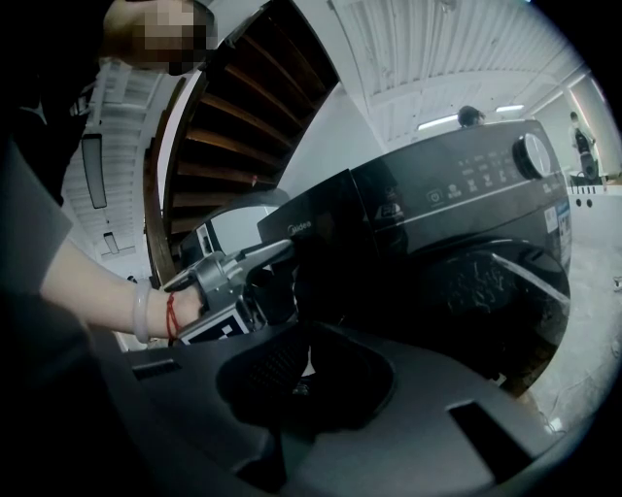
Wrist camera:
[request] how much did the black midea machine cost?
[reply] can't tell from the photo
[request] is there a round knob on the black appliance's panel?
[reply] yes, there is
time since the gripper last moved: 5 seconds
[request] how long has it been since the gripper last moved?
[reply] it's been 5 seconds since the gripper last moved.
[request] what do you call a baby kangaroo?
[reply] a joey
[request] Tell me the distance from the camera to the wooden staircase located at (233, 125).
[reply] About 93.3cm
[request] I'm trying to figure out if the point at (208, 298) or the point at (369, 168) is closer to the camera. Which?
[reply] The point at (208, 298)
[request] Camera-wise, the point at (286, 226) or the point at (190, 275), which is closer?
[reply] The point at (190, 275)
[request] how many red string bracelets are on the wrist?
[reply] just one
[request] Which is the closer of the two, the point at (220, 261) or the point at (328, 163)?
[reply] The point at (220, 261)
